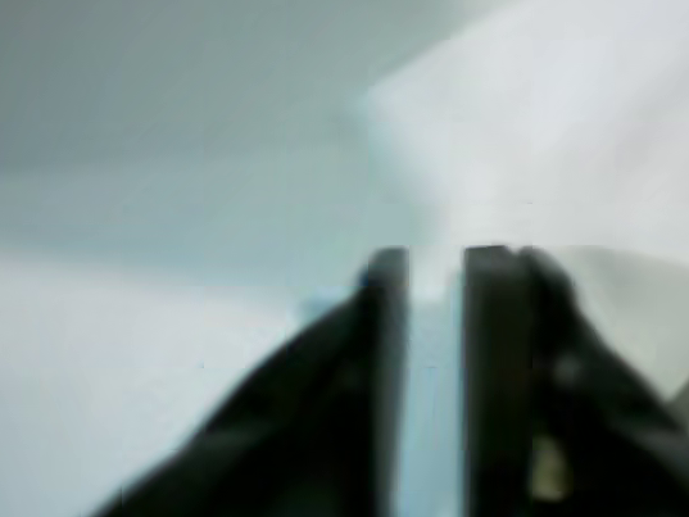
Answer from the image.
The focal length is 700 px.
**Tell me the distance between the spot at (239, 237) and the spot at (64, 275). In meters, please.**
0.048

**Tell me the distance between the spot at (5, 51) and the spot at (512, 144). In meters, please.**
0.126

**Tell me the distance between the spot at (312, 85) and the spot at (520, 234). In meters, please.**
0.057

